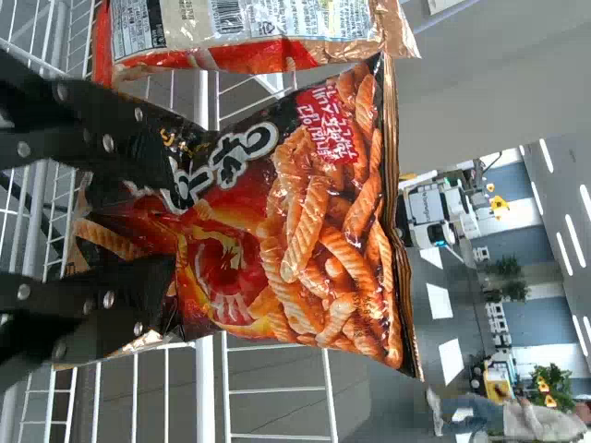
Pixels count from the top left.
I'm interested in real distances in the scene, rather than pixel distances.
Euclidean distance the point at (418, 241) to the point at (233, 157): 410.1cm
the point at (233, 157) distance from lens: 19.1cm
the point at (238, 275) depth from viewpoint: 17.0cm
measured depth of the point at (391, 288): 15.5cm
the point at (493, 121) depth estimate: 155.8cm
